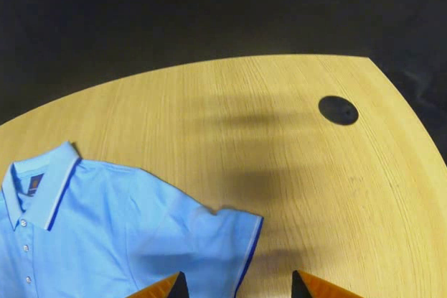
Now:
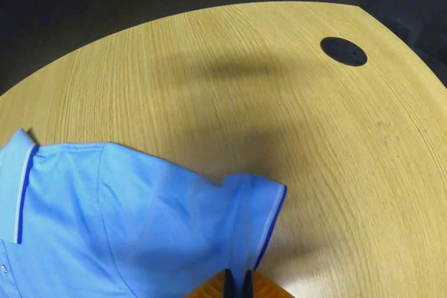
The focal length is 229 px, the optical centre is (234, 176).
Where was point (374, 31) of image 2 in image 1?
[375, 87]
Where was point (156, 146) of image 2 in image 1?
[174, 177]
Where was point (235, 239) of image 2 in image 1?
[222, 254]
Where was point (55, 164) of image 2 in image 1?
[94, 176]
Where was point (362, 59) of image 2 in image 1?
[353, 119]
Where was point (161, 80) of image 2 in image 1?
[185, 124]
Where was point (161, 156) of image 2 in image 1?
[176, 186]
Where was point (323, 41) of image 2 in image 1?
[322, 100]
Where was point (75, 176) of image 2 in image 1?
[109, 188]
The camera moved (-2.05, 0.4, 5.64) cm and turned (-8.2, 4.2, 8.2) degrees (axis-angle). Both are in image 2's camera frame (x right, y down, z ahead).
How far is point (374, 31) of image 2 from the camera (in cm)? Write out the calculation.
Match in image 1: (375, 87)
Lens distortion: too large to triangulate
Depth ≈ 20.0 cm
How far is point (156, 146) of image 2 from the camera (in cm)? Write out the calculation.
Match in image 1: (174, 177)
Lens distortion: too large to triangulate
Depth ≈ 15.9 cm
